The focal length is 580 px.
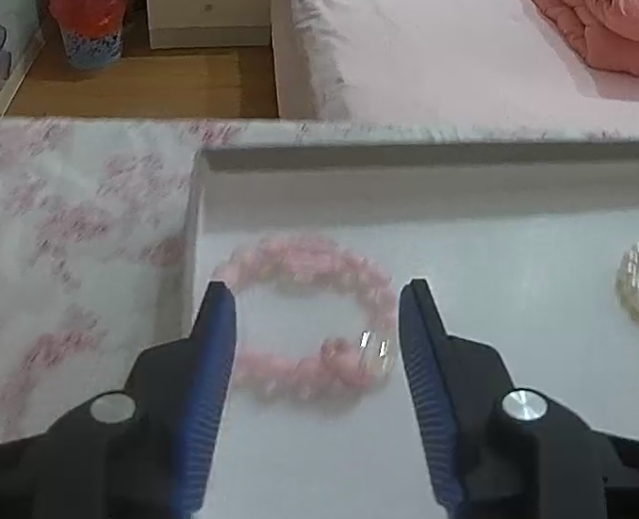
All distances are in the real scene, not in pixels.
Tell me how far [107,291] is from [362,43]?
0.942 metres

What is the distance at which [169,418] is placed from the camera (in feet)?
0.267

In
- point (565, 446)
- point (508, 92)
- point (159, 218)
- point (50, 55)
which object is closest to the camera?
point (565, 446)

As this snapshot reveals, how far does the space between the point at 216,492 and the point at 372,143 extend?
17.7 centimetres

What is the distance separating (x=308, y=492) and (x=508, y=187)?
0.192 meters

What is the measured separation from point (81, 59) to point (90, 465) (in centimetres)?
192.6

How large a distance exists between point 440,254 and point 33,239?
7.85 inches

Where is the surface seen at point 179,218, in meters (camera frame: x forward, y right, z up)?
(0.283, -0.070, 0.020)

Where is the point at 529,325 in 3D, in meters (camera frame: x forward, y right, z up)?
(0.248, 0.093, -0.032)

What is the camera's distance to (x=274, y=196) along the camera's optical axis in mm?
280

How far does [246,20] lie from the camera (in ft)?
5.877

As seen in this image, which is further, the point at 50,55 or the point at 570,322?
the point at 50,55

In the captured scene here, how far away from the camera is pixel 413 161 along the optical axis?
0.288m

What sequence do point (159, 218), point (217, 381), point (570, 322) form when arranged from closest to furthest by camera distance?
1. point (217, 381)
2. point (570, 322)
3. point (159, 218)

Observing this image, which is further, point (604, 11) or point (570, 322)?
point (604, 11)

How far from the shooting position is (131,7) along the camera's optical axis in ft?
5.993

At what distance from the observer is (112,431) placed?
2.95 inches

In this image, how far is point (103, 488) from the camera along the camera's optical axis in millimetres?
66

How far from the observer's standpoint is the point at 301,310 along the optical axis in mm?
244

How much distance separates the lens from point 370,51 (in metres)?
1.048

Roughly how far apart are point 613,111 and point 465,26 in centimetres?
38.5

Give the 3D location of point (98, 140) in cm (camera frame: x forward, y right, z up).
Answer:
(32.1, -13.1, 6.7)

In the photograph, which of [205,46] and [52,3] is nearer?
[52,3]
